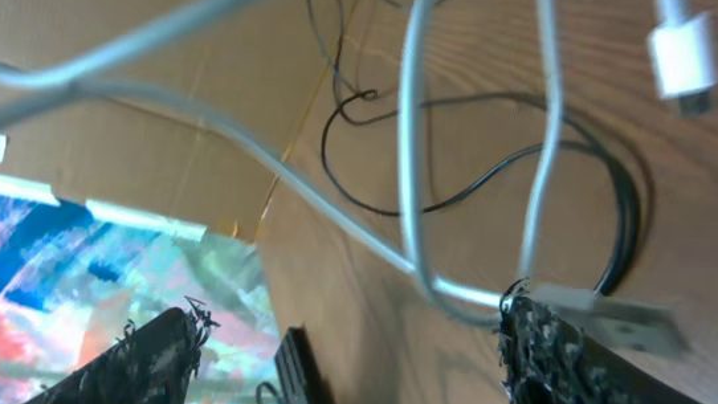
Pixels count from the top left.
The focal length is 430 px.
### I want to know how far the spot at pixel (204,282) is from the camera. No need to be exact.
96 cm.

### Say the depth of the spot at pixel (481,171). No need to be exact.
39 cm.

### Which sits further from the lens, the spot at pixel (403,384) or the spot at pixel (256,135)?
The spot at pixel (256,135).

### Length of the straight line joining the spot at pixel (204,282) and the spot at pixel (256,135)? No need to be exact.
37 cm.

